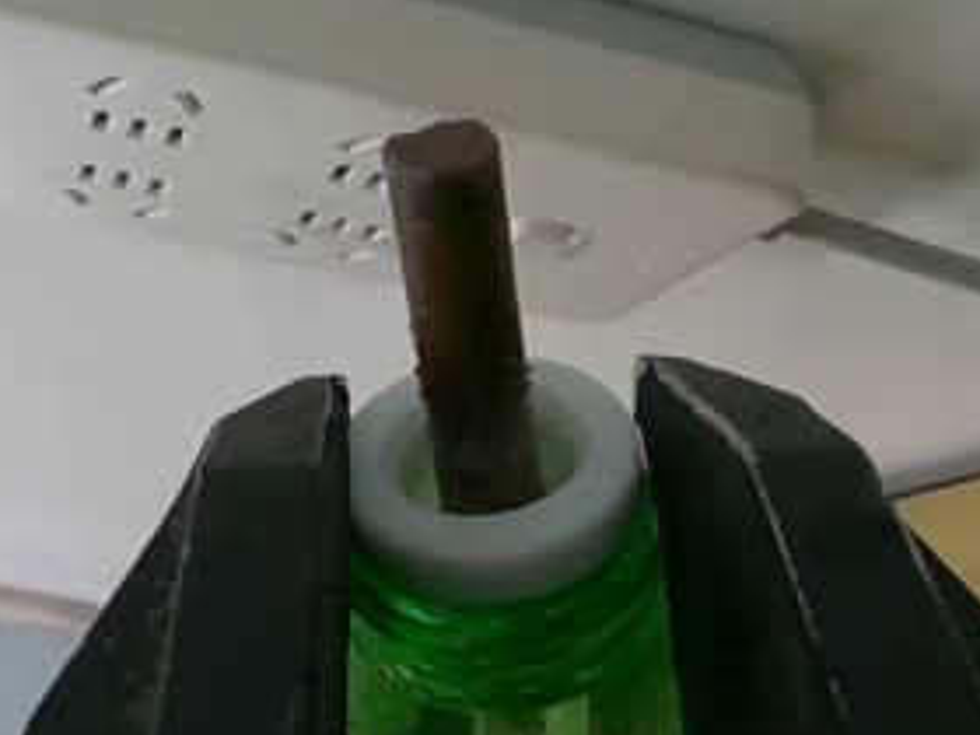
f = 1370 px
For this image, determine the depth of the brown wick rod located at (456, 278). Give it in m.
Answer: approximately 0.087 m
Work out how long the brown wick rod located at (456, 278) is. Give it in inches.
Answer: approximately 1.0 in
